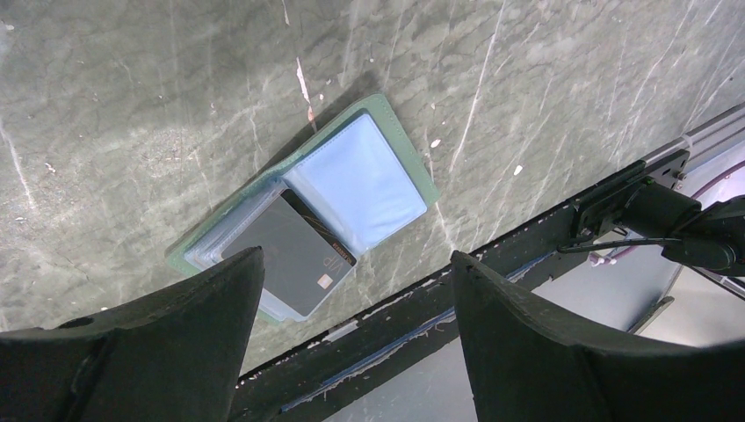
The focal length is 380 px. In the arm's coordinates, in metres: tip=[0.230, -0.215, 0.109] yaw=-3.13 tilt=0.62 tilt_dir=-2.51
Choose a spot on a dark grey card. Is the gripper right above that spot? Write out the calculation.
Dark grey card: at (308, 261)
Spot straight below the gripper: (280, 170)
Offset right in the picture ≈ 0.008 m
Offset up in the picture ≈ -0.062 m
Picture right, in the arm's axes = (cos(yaw), sin(yaw)) = (cos(-3.13), sin(-3.13)) = (-1.000, -0.012)
Picture up, in the arm's axes = (-sin(yaw), cos(yaw)) = (0.012, -1.000)
Move = offset right * picture right + offset up * picture up = 0.008 * (-1.000, -0.012) + (-0.062) * (0.012, -1.000) = (-0.009, 0.062) m
New position = tip + move = (0.230, -0.215) + (-0.009, 0.062) = (0.221, -0.153) m
Distance to move = sqrt((-0.009)^2 + 0.062^2) = 0.063 m
Lined up (within 0.02 m)? 0.063 >= 0.02, so no
